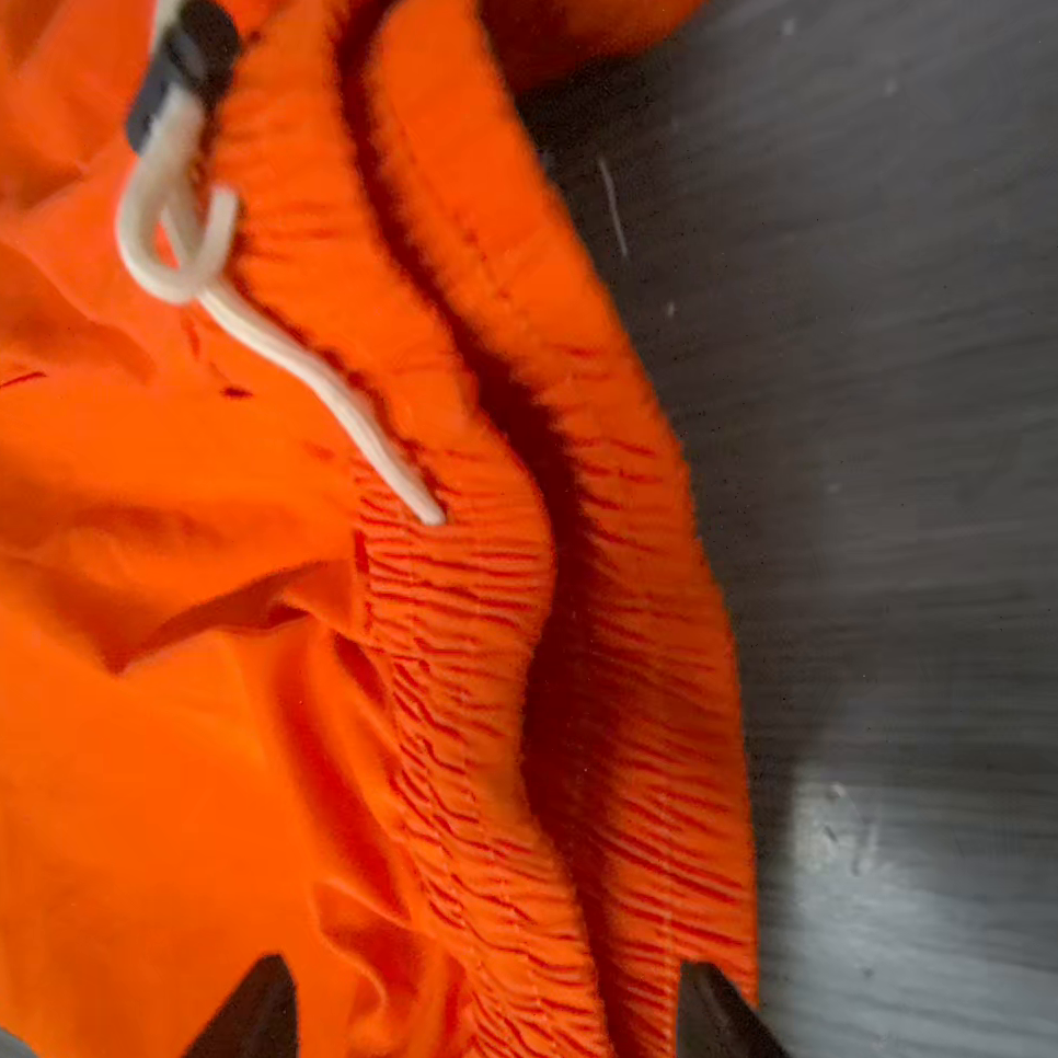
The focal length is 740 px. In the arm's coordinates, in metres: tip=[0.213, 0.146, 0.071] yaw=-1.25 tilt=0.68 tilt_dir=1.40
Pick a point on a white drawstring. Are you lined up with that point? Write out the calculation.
White drawstring: at (154, 197)
Going straight down, the gripper lands at: (587, 881)
Offset right in the image ≈ -0.046 m
Offset up in the image ≈ 0.095 m
Image right, in the arm's axes = (cos(yaw), sin(yaw)) = (cos(-1.25), sin(-1.25)) = (0.315, -0.949)
Image up, in the arm's axes = (-sin(yaw), cos(yaw)) = (0.949, 0.315)
Move = offset right * image right + offset up * image up = -0.046 * (0.315, -0.949) + 0.095 * (0.949, 0.315) = (0.076, 0.074) m
Target = tip + move = (0.213, 0.146) + (0.076, 0.074) = (0.289, 0.220) m
Distance to move = sqrt(0.076^2 + 0.074^2) = 0.106 m
Lined up (within 0.02 m)? 0.106 >= 0.02, so no
